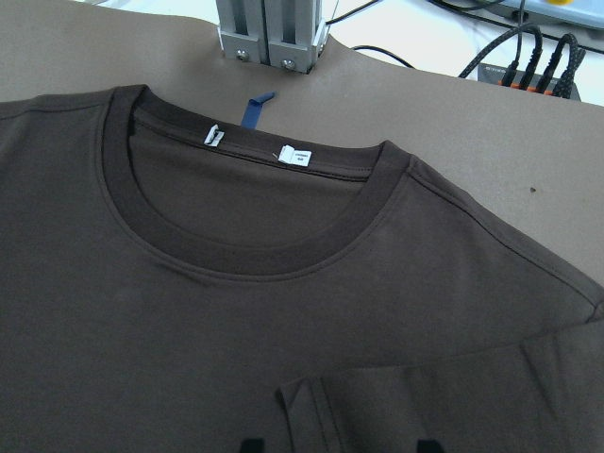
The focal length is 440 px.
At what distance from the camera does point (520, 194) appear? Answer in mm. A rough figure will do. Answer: Roughly 271 millimeters
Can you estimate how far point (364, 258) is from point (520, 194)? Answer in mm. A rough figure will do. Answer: Roughly 108 millimeters
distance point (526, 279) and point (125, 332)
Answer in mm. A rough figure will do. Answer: Roughly 224 millimeters
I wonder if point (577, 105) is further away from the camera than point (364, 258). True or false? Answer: True
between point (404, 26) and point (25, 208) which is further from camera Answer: Point (404, 26)
